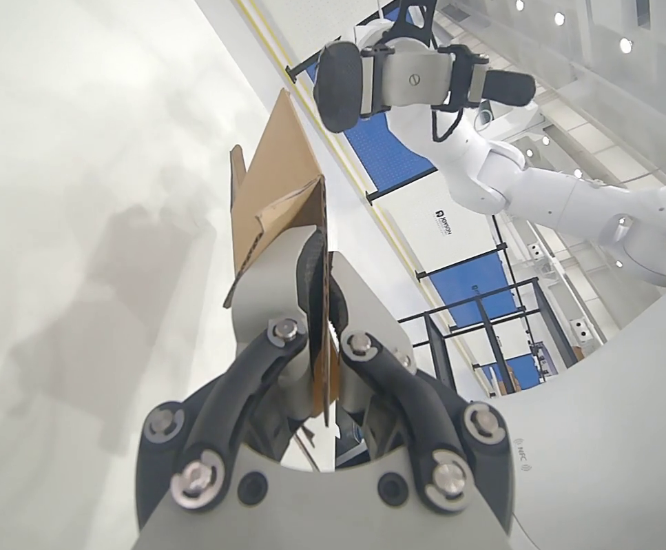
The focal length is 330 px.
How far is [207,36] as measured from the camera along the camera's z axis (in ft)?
1.479

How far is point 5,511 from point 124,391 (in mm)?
80

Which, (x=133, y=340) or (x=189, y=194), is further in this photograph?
(x=189, y=194)

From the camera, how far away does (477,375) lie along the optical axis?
4.136 metres

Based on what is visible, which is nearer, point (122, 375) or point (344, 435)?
point (122, 375)

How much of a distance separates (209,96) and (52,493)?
0.427 m

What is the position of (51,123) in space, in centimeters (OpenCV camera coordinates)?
(-19.9, -10.6, 21.3)

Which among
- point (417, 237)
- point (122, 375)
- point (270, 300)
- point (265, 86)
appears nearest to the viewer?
point (270, 300)

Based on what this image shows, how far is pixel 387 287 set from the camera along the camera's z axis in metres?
3.069

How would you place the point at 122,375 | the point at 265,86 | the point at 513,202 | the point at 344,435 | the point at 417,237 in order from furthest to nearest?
the point at 417,237 → the point at 265,86 → the point at 344,435 → the point at 513,202 → the point at 122,375

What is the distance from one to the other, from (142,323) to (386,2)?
2.933 metres

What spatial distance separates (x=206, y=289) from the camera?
30.4 cm

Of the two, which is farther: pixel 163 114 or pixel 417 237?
pixel 417 237

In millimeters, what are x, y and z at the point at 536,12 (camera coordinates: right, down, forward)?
(3155, -4028, 4654)

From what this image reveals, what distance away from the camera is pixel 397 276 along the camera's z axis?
348.4 cm

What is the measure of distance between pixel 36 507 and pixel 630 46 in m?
5.953

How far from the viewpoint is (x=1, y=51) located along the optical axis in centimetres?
19.0

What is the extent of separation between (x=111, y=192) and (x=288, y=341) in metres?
0.237

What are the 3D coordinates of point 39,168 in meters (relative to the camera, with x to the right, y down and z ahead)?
(-0.190, -0.068, 0.198)

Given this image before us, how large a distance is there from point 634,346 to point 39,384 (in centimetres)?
53.8

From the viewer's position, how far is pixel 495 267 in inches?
152.31

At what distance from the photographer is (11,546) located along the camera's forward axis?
13.4 cm

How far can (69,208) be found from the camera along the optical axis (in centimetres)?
21.0
